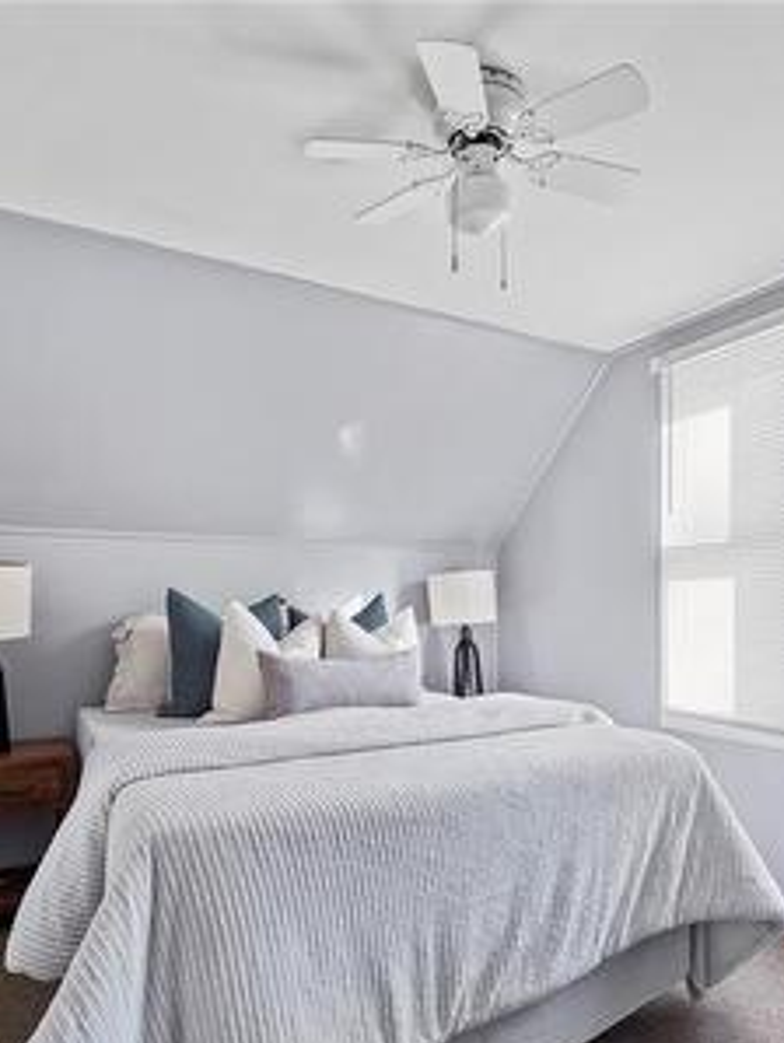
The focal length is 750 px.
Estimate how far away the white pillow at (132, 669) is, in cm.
303.5
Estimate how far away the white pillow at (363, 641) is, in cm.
310.2
